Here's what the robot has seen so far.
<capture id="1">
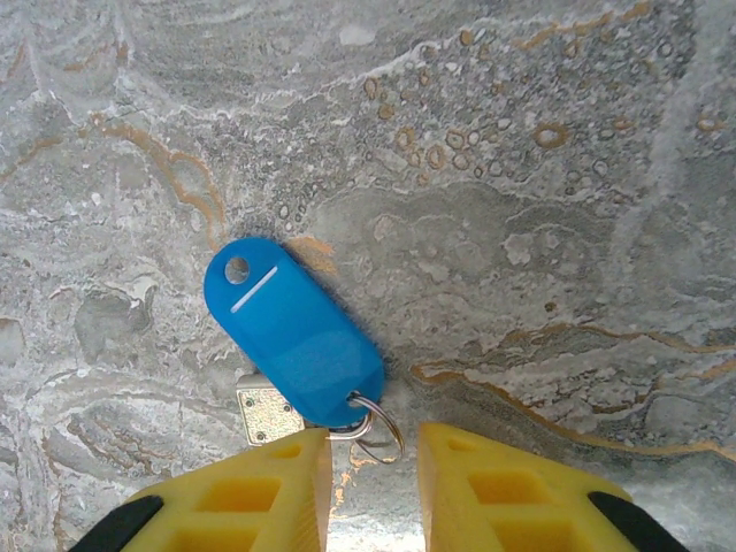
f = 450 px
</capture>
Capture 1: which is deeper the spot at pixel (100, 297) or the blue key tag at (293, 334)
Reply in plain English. The spot at pixel (100, 297) is more distant.
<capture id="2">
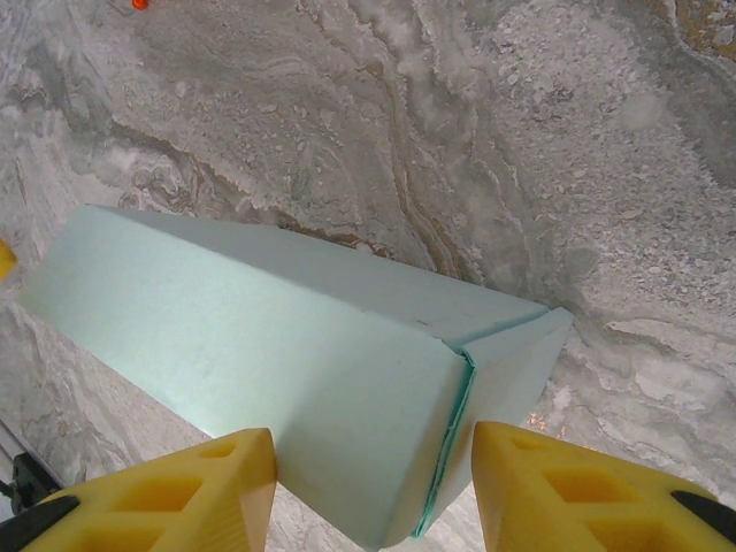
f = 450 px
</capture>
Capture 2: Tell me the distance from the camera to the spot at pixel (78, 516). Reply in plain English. The spot at pixel (78, 516) sits about 6.0 centimetres away.
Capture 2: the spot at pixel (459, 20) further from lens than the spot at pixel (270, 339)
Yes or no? Yes
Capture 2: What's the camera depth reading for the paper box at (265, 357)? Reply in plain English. I'd say 10.3 centimetres.
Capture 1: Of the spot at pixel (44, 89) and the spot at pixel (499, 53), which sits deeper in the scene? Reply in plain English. The spot at pixel (44, 89).
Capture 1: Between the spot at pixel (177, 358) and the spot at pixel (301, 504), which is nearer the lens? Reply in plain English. The spot at pixel (301, 504), it seems.
